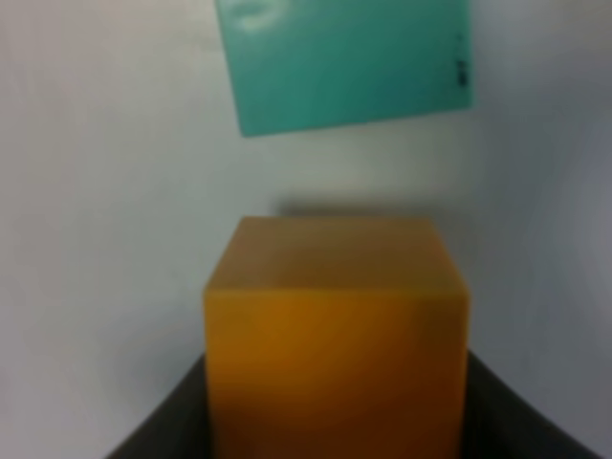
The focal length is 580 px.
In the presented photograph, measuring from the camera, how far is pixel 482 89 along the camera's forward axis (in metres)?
0.132

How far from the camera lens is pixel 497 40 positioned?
12.7 centimetres

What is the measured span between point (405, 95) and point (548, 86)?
0.155 ft

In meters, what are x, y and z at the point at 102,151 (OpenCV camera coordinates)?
(-0.047, -0.018, 0.135)

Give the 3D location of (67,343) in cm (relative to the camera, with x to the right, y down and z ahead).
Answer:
(-6.2, 2.9, 15.2)

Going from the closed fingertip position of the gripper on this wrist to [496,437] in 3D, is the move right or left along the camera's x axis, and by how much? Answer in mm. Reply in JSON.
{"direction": "right", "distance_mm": 29}

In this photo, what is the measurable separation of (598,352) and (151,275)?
11.6 centimetres

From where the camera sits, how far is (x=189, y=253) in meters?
0.143

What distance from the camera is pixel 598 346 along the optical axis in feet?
0.497

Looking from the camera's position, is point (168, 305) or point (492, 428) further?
point (168, 305)

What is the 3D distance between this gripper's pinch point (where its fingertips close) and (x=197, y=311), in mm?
43

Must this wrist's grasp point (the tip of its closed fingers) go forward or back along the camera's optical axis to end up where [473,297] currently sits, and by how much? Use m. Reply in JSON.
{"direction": "forward", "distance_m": 0.029}

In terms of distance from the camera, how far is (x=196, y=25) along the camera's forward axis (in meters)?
0.127

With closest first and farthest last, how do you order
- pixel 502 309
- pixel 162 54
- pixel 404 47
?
pixel 404 47 → pixel 162 54 → pixel 502 309

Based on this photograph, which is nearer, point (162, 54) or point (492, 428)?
point (492, 428)

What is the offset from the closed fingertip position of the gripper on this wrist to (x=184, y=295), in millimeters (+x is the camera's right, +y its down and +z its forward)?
(-34, -14, 27)

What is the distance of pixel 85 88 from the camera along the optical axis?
0.429 ft

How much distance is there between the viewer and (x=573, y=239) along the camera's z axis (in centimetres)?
14.2

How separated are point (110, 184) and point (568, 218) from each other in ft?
0.357

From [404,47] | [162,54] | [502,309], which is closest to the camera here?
[404,47]

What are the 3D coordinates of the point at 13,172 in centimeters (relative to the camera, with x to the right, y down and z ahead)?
(-6.9, -1.3, 13.7)

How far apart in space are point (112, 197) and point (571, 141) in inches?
4.24

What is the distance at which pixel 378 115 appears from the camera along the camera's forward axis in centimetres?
10.3

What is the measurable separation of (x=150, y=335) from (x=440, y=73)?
0.319 ft

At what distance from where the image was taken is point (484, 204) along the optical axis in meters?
0.139

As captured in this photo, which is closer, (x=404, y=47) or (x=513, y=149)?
(x=404, y=47)

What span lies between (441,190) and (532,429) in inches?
2.29
